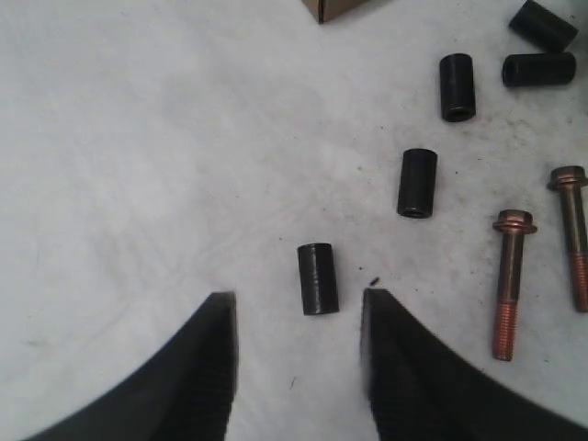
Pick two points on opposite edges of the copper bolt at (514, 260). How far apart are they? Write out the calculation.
Actual size ≈ 6.1 cm
Edge pixels: (514, 335), (515, 210)
Size in the image = √((515 − 514)² + (335 − 210)²) = 125 px
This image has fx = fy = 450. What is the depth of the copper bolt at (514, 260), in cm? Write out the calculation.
Distance = focal length × actual size / size in the image = 450 × 6.1 / 125 = 22.0 cm
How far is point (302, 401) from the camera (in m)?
0.215
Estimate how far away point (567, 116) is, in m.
0.256
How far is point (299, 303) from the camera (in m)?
0.228
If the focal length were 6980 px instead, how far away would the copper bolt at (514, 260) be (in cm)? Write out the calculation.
Distance = focal length × actual size / size in the image = 6980 × 6.1 / 125 = 340.6 cm
